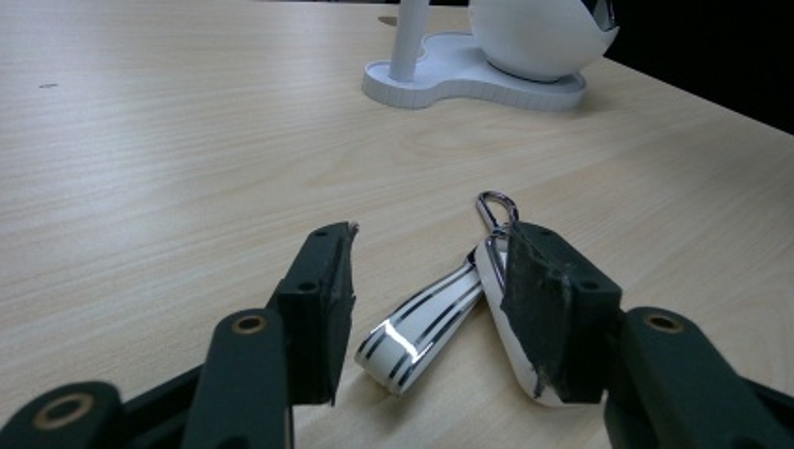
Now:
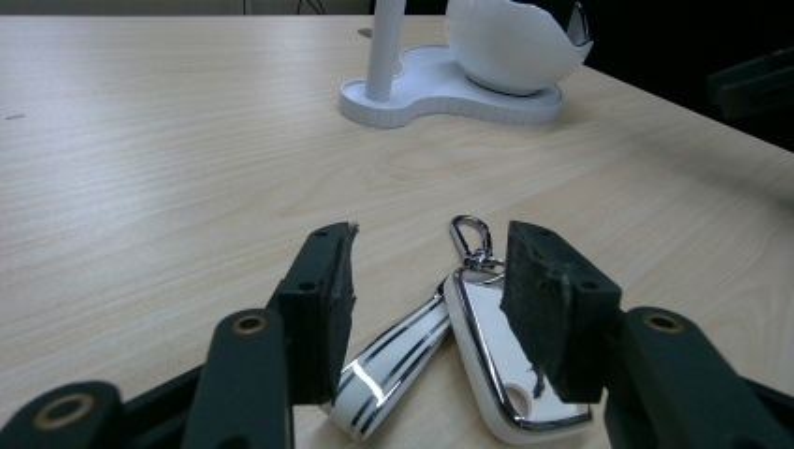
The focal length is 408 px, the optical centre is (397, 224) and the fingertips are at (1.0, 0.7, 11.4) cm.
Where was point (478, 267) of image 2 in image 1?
[507, 239]
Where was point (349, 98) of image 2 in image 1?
[373, 77]
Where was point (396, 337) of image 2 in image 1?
[426, 301]
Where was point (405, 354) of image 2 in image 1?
[436, 317]
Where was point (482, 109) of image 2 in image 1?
[505, 94]
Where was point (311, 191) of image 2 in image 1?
[338, 164]
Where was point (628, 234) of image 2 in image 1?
[654, 217]
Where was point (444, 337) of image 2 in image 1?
[476, 303]
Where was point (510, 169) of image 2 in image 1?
[534, 151]
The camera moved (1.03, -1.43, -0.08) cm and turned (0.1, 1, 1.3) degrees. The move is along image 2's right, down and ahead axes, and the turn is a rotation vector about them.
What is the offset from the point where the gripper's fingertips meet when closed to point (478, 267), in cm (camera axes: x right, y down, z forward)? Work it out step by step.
Same point in image 1: (507, 239)
Lens distortion: small
With the camera's turn undone = (507, 239) rotated by (-0.1, -1, -1.3) degrees = (500, 237)
Parallax in y = 237 - 267 = -30 px
Pixels from centre = 237 - 224 = 13 px
Depth = (focal length * move down - pixels from centre * move ahead) / parallax = (408 * (-1.43) - 13 * (-0.08)) / (-30) = (-583.44 - (-1.04)) / (-30) = -582.4 / (-30) = 19.4 cm
Right of the camera = (x - centre x) * depth / focal length = (478 - 397) * 19.4 / 408 = 3.9 cm
Down from the camera = (y - centre y) * depth / focal length = (267 - 224) * 19.4 / 408 = 2.0 cm
Offset = (right, down, depth) - fingertips = (3.9, 2.0, 19.4) - (1.0, 0.7, 11.4) = (2.9, 1.3, 8.0) cm
Would closing now pinch that exact spot? no
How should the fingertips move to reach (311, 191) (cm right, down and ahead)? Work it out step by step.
Same point in image 1: (338, 164)
Lens distortion: small
With the camera's turn undone = (338, 164) rotated by (-0.1, -1, -1.3) degrees = (329, 166)
Parallax in y = 166 - 191 = -25 px
Pixels from centre = 166 - 224 = -58 px
Depth = (focal length * move down - pixels from centre * move ahead) / parallax = (408 * (-1.43) - (-58) * (-0.08)) / (-25) = (-583.44 - 4.64) / (-25) = -588.08 / (-25) = 23.5 cm
Right of the camera = (x - centre x) * depth / focal length = (311 - 397) * 23.5 / 408 = -5.0 cm
Down from the camera = (y - centre y) * depth / focal length = (191 - 224) * 23.5 / 408 = -1.9 cm
Offset = (right, down, depth) - fingertips = (-5.0, -1.9, 23.5) - (1.0, 0.7, 11.4) = (-6.0, -2.6, 12.1) cm
Would closing now pinch that exact spot? no
